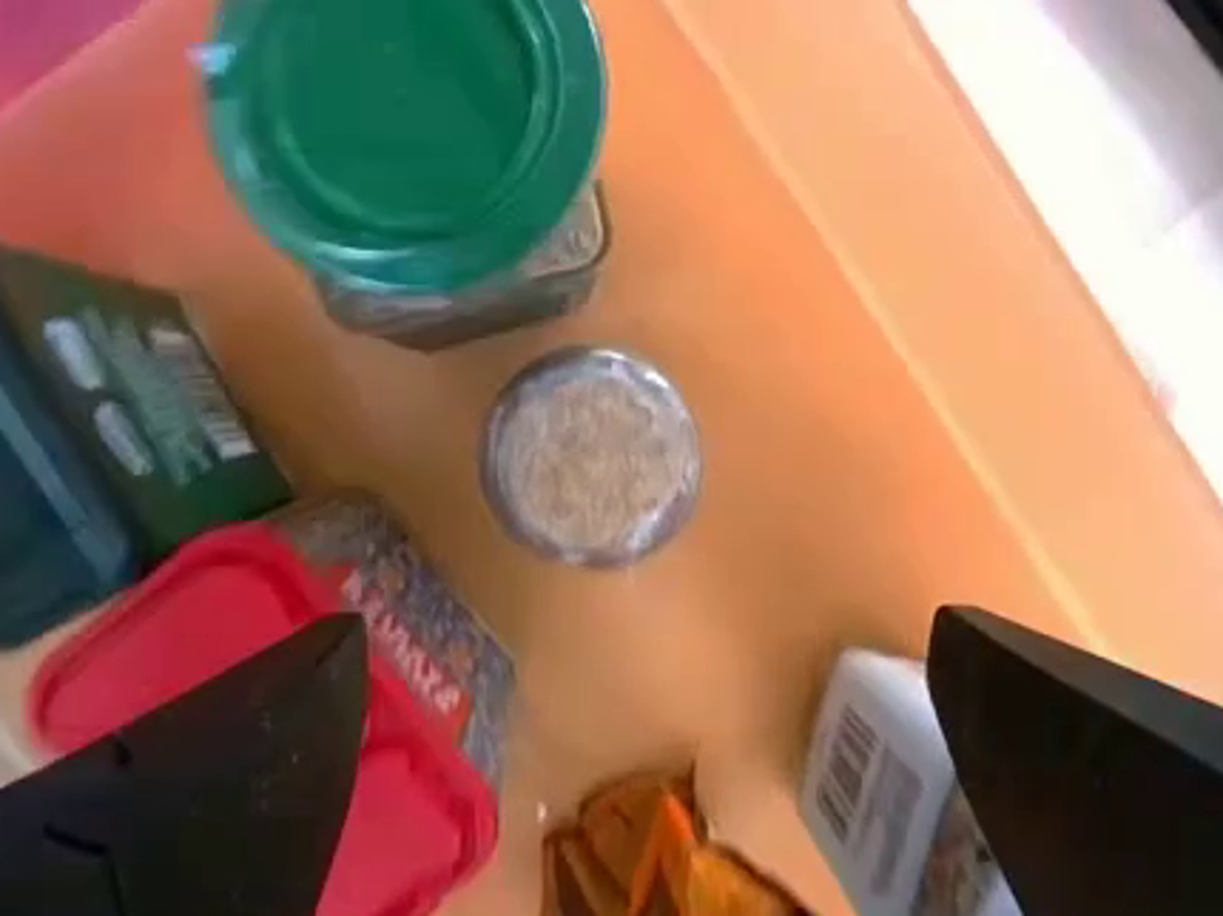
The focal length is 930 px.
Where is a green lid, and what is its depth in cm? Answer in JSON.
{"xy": [408, 109], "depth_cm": 10.1}
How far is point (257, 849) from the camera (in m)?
0.078
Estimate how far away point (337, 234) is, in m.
0.103
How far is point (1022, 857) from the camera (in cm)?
9.8
